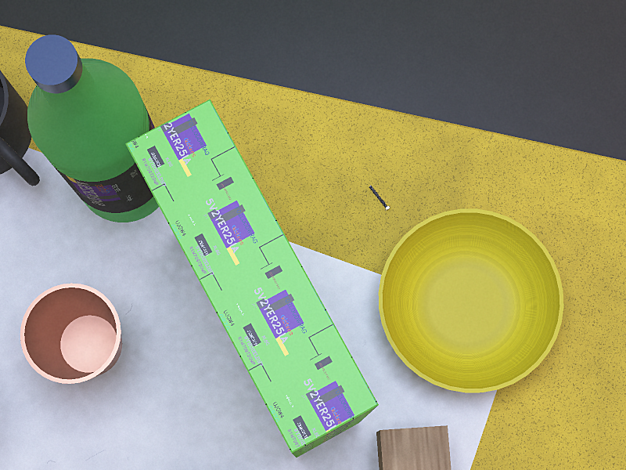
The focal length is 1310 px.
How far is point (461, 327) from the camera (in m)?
1.021
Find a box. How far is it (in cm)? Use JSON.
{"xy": [253, 278], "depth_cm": 73.8}
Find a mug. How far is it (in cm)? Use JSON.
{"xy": [14, 133], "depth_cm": 100.1}
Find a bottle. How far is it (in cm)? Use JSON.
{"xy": [89, 128], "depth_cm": 82.3}
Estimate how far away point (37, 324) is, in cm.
96.4
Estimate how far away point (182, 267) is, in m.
1.033
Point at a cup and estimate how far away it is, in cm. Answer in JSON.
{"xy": [71, 334], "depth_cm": 102.0}
